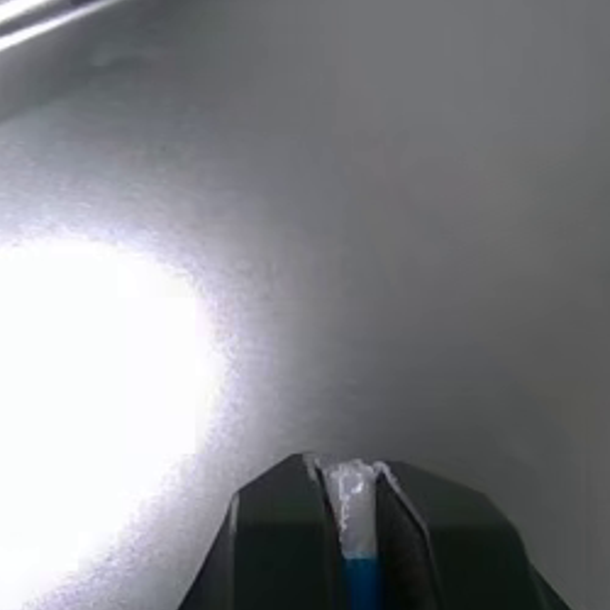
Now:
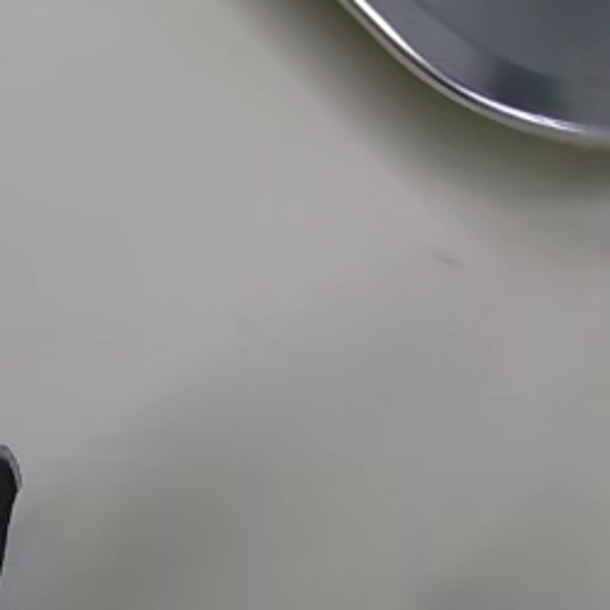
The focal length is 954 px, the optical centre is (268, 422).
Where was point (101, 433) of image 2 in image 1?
out of view
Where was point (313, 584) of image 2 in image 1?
out of view
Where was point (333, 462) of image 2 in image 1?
out of view
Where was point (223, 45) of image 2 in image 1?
out of view
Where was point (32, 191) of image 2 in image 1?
out of view
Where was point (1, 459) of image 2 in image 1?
on the gripper
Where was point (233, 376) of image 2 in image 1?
out of view
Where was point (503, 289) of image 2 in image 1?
out of view
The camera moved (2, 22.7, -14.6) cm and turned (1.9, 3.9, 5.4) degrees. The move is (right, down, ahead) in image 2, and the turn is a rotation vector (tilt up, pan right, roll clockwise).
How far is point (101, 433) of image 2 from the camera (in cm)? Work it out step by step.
Same point in image 1: out of view, so can't triangulate
Depth ≈ 16.7 cm
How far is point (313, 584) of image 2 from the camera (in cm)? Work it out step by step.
Same point in image 1: out of view, so can't triangulate
Depth ≈ 15.8 cm
